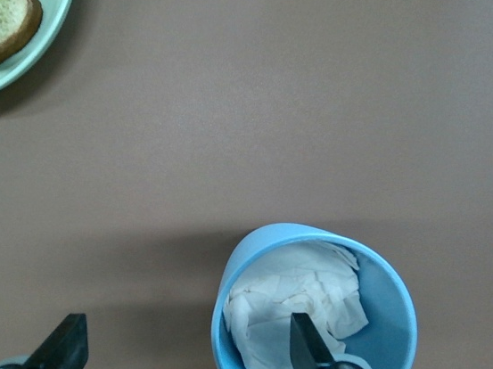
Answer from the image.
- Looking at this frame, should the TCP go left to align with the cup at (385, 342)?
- no
